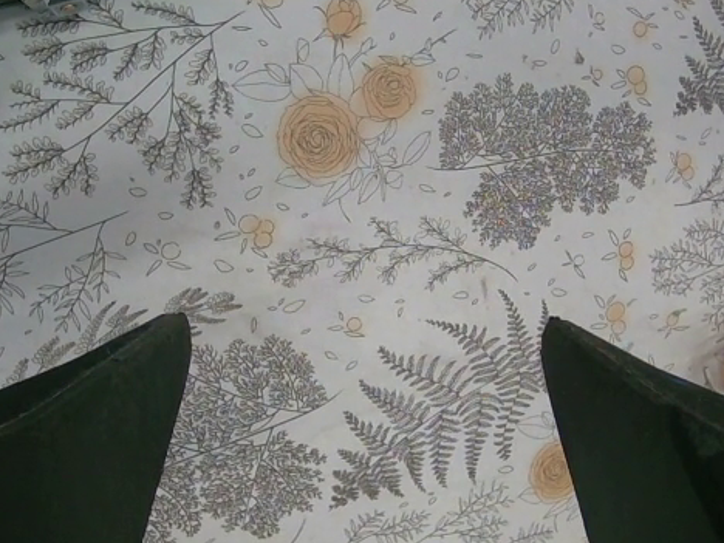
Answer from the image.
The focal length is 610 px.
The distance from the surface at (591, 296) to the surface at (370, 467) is 15.6 centimetres.
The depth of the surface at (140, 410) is 12.1 centimetres.
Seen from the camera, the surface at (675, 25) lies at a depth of 32.4 centimetres.
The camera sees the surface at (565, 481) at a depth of 36.1 centimetres.
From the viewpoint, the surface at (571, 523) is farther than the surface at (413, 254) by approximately 6.2 centimetres.
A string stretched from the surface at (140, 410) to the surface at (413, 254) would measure 20.2 centimetres.
